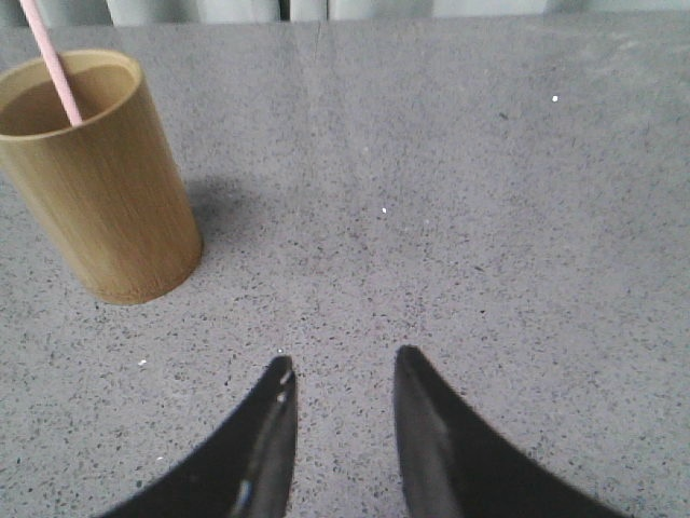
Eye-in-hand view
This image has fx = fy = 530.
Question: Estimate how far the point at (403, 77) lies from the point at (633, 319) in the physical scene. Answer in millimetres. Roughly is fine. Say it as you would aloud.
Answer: Two hundred ninety-eight millimetres

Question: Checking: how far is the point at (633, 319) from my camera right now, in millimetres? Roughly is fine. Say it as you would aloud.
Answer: Three hundred twelve millimetres

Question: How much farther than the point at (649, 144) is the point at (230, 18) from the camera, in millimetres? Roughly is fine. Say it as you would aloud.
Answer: One hundred seventy-five millimetres

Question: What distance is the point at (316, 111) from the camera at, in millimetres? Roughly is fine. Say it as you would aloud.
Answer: Four hundred seventy millimetres

